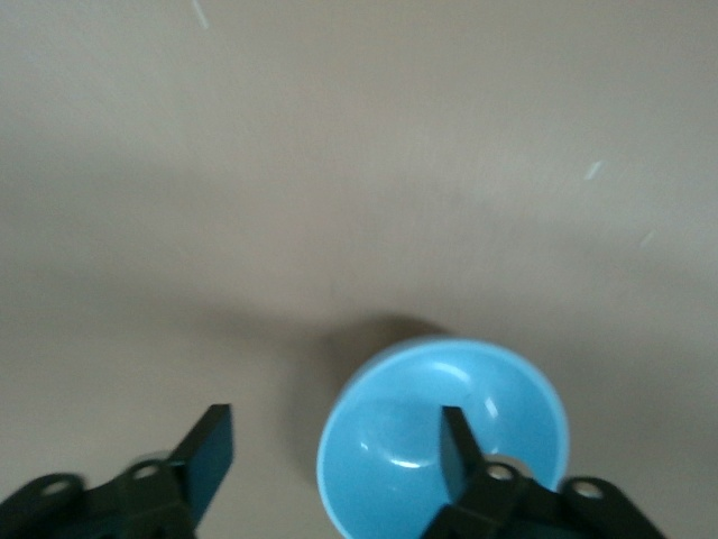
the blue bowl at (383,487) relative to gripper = 2 cm to the right / 7 cm down / 8 cm forward
